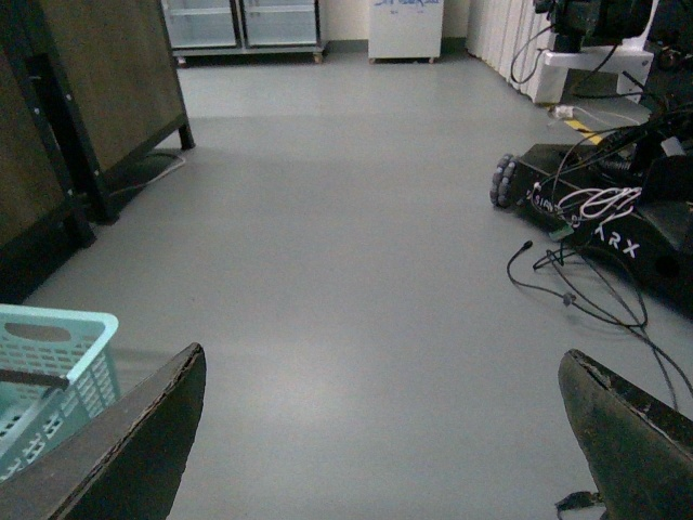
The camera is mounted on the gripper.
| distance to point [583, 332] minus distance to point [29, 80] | -13.4 centimetres |
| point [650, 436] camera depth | 7.3 centimetres |
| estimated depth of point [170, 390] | 8.1 centimetres |
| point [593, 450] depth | 8.8 centimetres |
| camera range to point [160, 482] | 8.0 centimetres |
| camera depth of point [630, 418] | 7.7 centimetres |
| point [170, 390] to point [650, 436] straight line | 8.6 centimetres |
